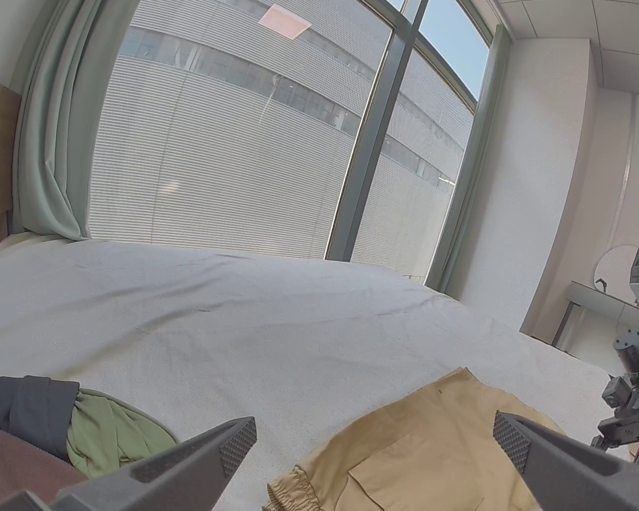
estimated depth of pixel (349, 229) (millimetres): 1522
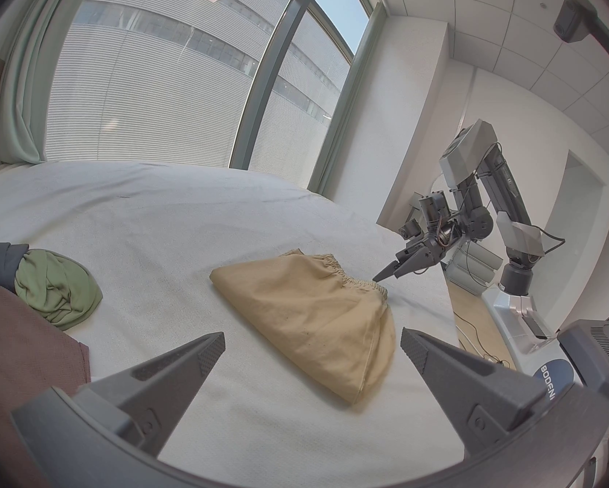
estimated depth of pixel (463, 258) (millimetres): 1854
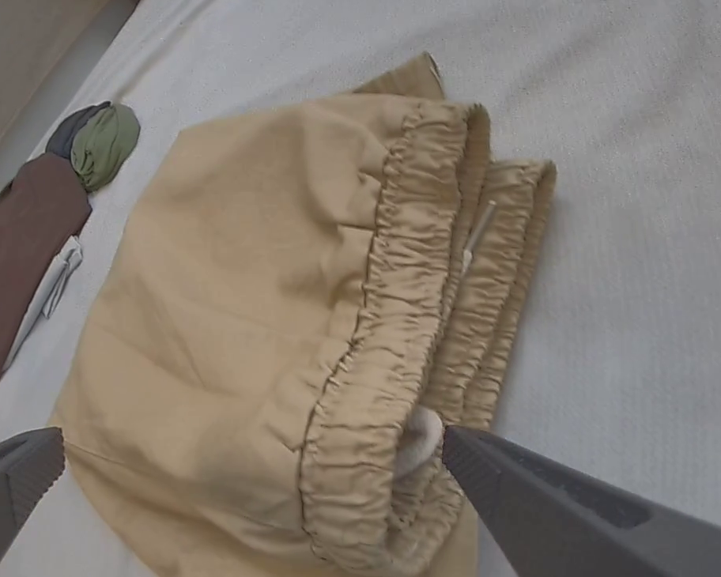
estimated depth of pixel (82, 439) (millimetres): 166
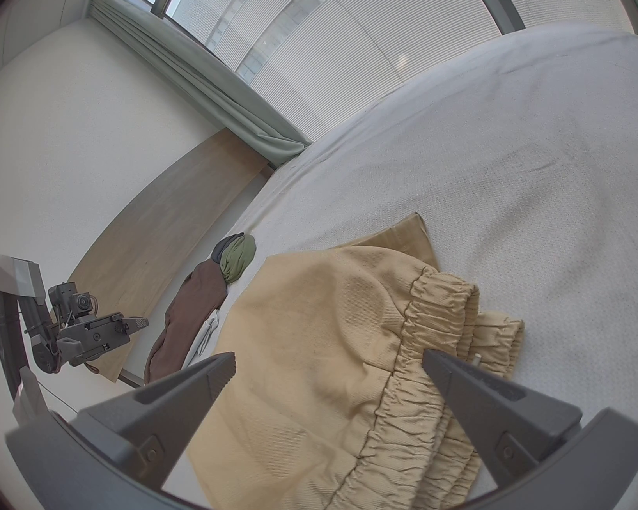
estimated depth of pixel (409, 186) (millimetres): 190
